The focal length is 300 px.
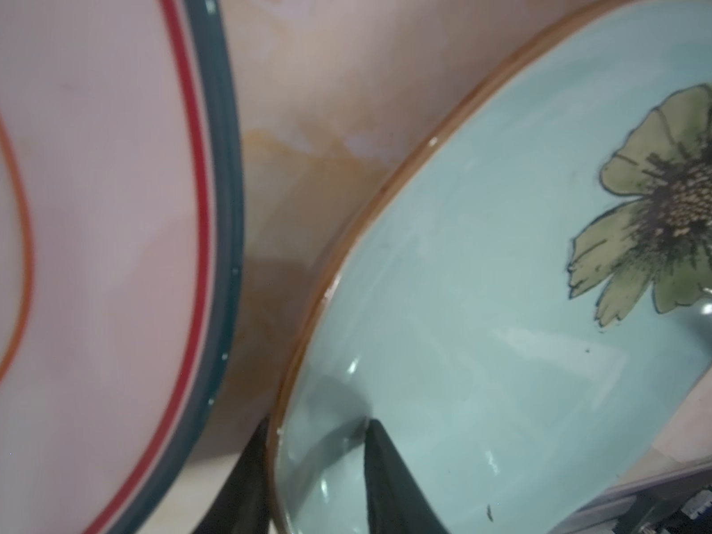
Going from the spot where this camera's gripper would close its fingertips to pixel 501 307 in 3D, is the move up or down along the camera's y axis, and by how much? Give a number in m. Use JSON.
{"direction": "up", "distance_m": 0.038}

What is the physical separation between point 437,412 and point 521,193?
2.83 inches

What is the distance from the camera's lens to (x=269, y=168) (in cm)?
6.3

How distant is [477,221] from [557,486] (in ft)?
0.524

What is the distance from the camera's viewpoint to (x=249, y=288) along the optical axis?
0.237 feet

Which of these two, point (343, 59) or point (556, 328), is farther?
point (556, 328)

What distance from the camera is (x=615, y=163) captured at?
0.096 meters

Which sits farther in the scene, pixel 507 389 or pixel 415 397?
pixel 507 389

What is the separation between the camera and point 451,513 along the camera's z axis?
0.135m

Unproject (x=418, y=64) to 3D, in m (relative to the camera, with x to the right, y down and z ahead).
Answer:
(0.013, -0.042, 0.069)

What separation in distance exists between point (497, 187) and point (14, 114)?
98mm

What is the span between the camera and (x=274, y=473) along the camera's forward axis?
74mm

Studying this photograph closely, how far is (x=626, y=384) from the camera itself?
0.162 m

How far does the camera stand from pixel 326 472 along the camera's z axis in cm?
8.9

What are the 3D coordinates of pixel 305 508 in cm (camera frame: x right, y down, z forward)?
(-1.5, 6.7, 8.7)

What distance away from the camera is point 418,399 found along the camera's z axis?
102 mm

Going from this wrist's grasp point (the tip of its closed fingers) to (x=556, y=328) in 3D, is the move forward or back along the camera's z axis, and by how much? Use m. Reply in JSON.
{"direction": "forward", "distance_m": 0.026}

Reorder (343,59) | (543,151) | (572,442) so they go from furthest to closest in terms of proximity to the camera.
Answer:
1. (572,442)
2. (543,151)
3. (343,59)

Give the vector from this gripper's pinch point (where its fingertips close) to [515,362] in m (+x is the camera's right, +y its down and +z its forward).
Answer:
(0.070, -0.017, 0.024)

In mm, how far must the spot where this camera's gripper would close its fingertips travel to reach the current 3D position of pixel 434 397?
40

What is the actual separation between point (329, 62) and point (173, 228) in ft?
0.147

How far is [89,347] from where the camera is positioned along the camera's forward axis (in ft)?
0.185

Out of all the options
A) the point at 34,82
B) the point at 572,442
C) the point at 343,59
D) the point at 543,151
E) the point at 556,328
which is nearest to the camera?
the point at 34,82

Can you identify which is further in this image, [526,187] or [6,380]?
[526,187]

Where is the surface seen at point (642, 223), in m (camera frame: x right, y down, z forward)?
(0.095, -0.014, 0.113)

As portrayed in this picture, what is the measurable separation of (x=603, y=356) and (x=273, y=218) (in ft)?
0.511
